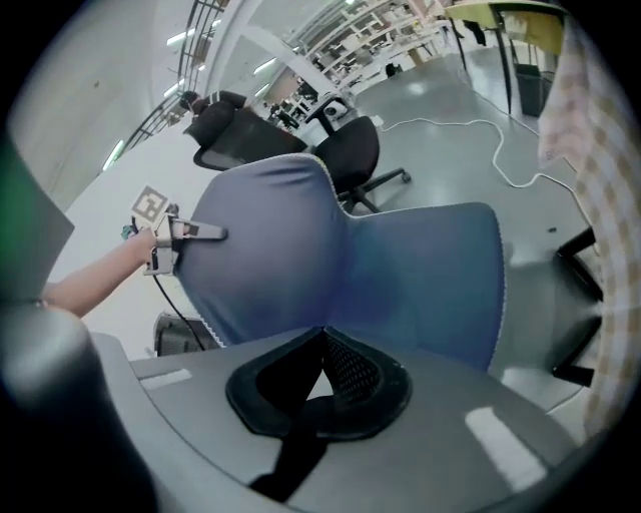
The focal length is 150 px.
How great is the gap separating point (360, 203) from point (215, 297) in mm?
1065

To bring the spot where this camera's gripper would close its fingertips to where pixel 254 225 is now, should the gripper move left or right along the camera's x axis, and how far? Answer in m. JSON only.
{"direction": "left", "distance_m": 0.141}

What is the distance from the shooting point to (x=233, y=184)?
30.2 centimetres

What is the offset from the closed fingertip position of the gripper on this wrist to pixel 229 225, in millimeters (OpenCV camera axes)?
(-194, -112, 194)

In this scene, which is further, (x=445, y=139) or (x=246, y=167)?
(x=445, y=139)

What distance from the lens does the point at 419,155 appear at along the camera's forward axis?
2.793ft

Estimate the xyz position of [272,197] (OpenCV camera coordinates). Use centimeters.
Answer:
(-11.3, -12.7, 33.0)

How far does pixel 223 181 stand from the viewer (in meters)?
0.295

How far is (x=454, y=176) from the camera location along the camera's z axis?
645 mm

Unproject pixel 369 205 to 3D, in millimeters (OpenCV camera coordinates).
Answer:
(280, -278, 852)

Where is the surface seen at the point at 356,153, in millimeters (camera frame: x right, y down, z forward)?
(149, -429, 580)

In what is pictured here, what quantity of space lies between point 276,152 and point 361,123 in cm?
49.4

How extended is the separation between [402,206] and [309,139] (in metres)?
3.039

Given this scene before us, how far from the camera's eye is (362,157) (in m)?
0.551

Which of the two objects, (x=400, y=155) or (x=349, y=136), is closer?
(x=349, y=136)

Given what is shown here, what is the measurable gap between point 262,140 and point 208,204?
2.318 ft

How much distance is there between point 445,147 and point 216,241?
131.4 centimetres

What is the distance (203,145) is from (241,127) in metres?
0.250

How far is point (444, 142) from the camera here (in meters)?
0.727

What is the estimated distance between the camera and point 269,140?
2.450 ft

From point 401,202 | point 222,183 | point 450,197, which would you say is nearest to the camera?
point 222,183

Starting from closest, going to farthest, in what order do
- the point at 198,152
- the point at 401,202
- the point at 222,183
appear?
the point at 222,183, the point at 198,152, the point at 401,202

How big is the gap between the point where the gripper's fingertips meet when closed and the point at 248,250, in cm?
25.9

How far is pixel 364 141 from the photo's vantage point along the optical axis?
0.589 metres

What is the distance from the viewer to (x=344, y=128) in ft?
2.413
